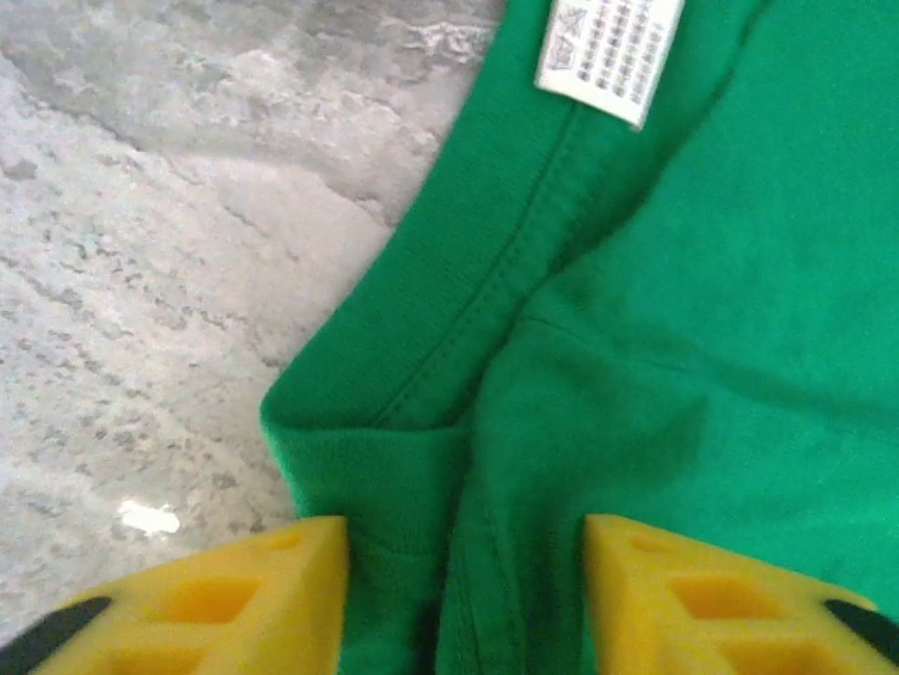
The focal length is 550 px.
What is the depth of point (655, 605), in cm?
6.2
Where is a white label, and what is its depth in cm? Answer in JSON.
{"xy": [611, 48], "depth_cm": 8.6}
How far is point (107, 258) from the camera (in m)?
0.081
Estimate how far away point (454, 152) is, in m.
0.088
